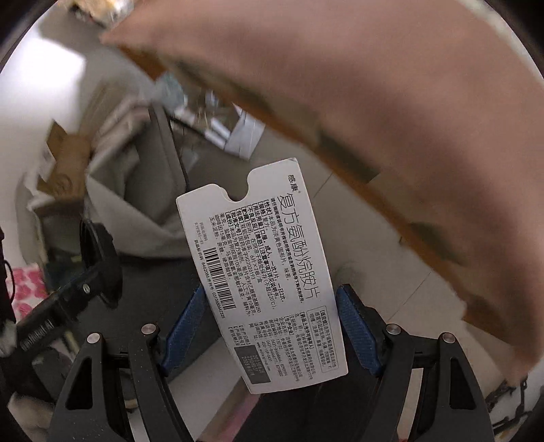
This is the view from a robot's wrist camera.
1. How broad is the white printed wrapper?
approx. 2.8 inches
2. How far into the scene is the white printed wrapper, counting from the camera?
approx. 4.4 inches
